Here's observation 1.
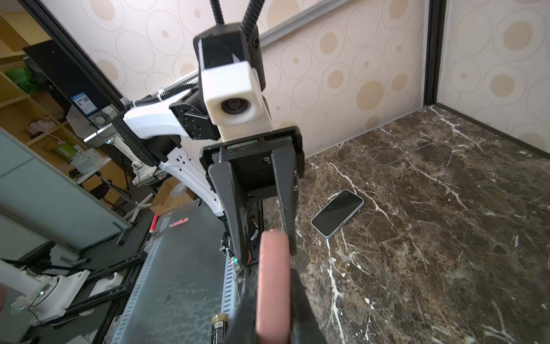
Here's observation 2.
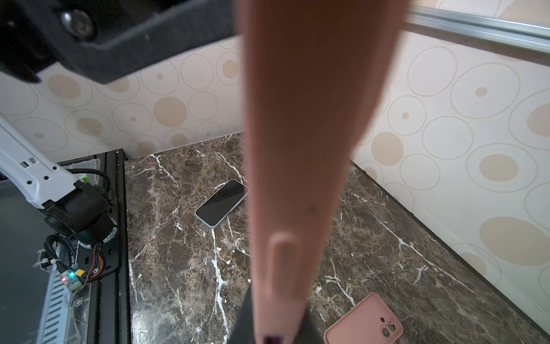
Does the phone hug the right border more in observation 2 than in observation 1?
no
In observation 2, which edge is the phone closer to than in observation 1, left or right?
left
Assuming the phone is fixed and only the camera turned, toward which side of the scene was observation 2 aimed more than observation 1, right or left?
right
